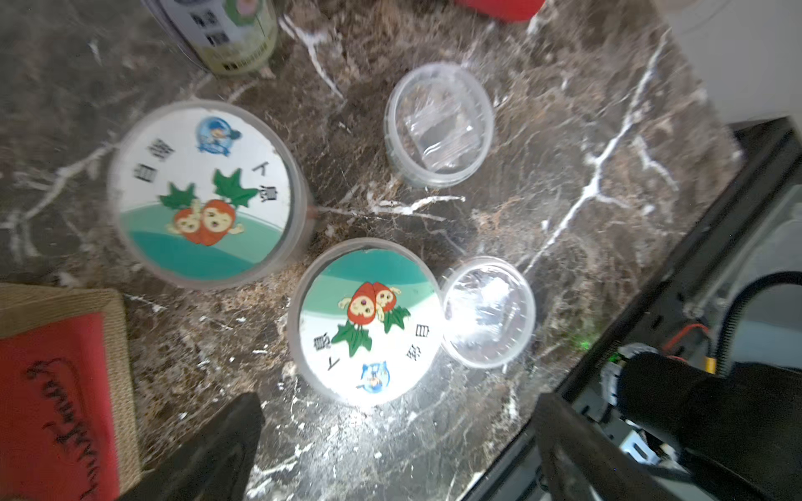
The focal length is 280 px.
- measured depth of the metal can @ x=224, y=34: 17.3 cm
- object width the jar lid @ x=366, y=307: 8.1 cm
- 3D dist the jar lid @ x=366, y=307 to the metal can @ x=224, y=34: 18.0 cm
